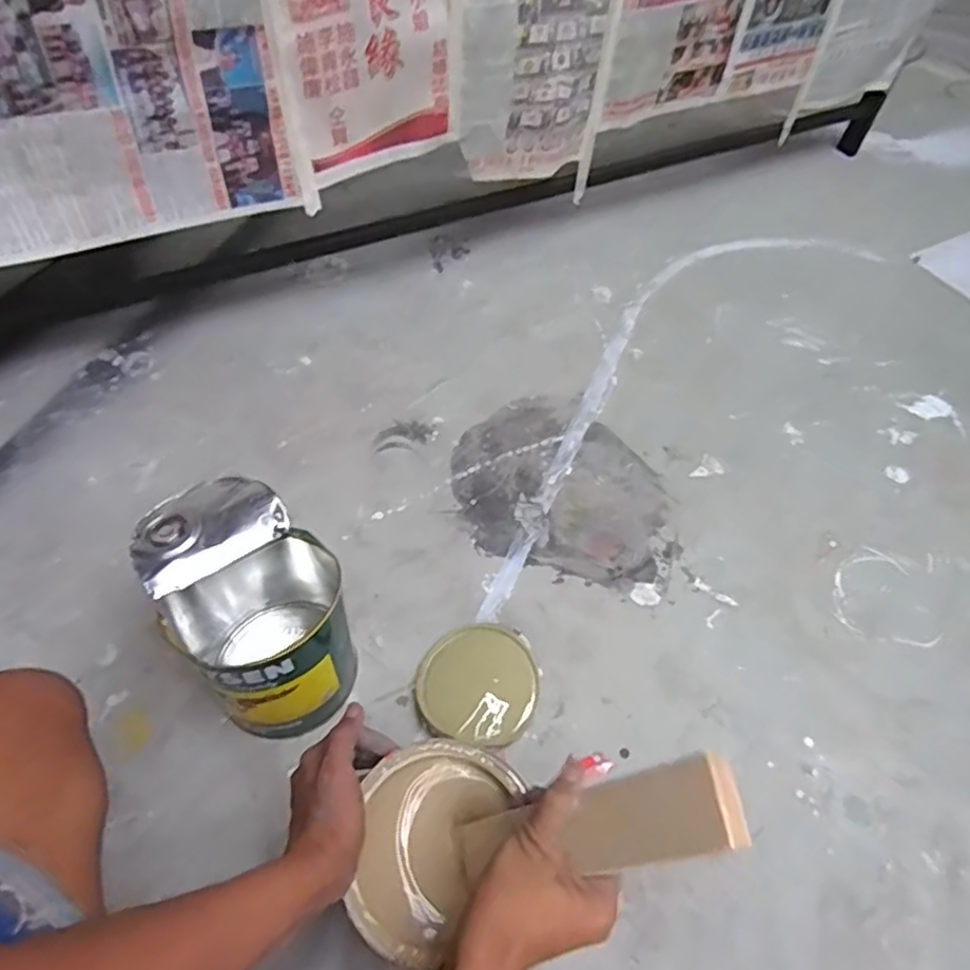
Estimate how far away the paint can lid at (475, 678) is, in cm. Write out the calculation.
Edge pixels: (412, 685), (538, 685)
Actual size ≈ 15.4 cm
Size in the image = 538 - 412 = 126 px
Focal length ≈ 670 px
Distance from the camera = focal length · actual size / size in the image = 670 · 15.4 / 126 = 81.9 cm
